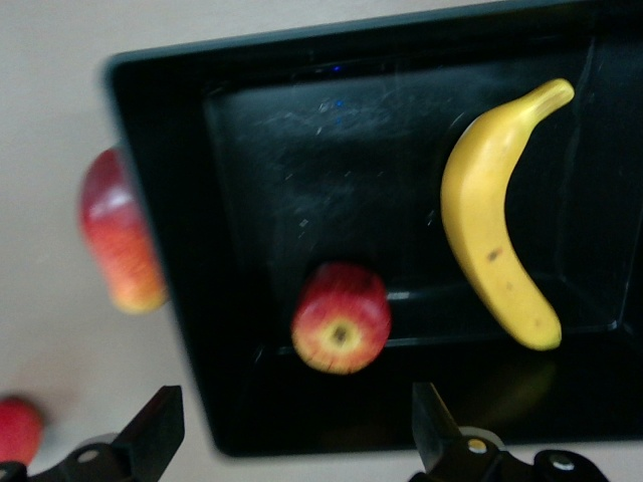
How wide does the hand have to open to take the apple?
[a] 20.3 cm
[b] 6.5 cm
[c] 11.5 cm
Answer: [b] 6.5 cm
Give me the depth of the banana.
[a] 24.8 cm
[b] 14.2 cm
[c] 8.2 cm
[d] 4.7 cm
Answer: [a] 24.8 cm
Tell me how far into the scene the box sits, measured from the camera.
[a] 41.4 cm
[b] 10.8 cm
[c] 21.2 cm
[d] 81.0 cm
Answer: [c] 21.2 cm
